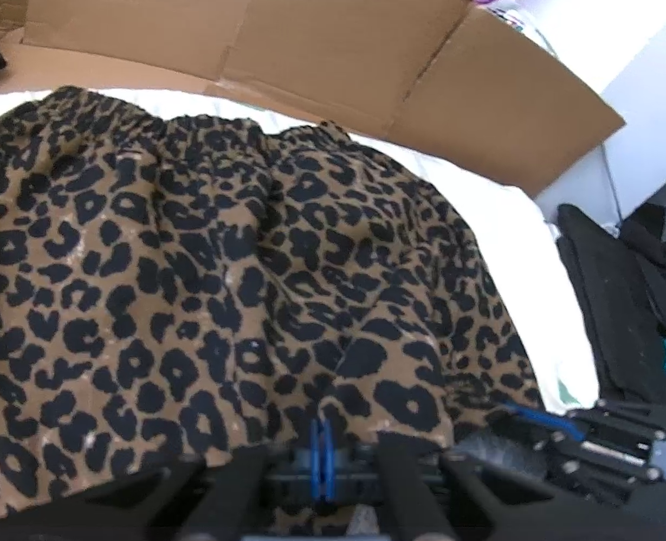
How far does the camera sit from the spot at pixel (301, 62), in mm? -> 424 millimetres
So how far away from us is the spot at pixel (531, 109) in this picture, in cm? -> 38.8 centimetres
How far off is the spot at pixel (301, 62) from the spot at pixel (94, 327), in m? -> 0.376 metres
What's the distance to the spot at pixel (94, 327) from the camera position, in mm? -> 188 millimetres
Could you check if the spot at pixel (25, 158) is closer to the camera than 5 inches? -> no
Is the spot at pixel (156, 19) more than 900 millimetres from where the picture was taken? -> no
